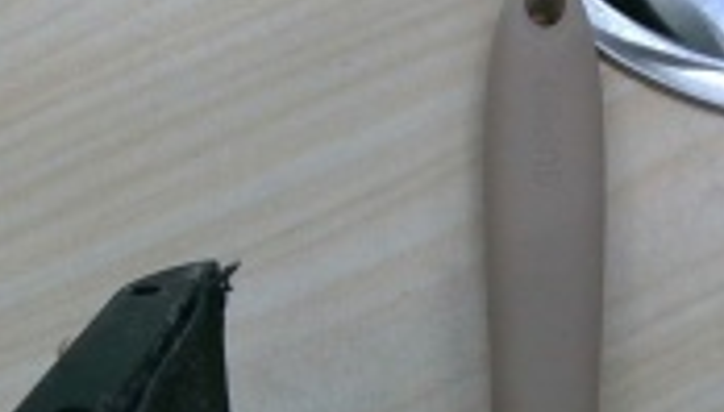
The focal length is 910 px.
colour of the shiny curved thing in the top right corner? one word Silver
Order the spoon handle at [551, 305] and the spot at pixel [101, 401] by distance to the camera: which is closest? The spot at pixel [101, 401]
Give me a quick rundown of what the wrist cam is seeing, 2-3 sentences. A greyish-brown handle with a hole near its top end lies on a pale wood-grain surface. Part of a shiny silver metal object shows in the top right corner. A dark gripper finger pokes in at the bottom left.
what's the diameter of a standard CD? A standard CD is 120 mm in diameter.
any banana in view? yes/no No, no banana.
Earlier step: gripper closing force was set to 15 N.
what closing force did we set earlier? The closing force was set to 15 N.
What's the straight distance from the spoon handle at [551, 305] over to the spot at pixel [276, 230]? 5.8 cm
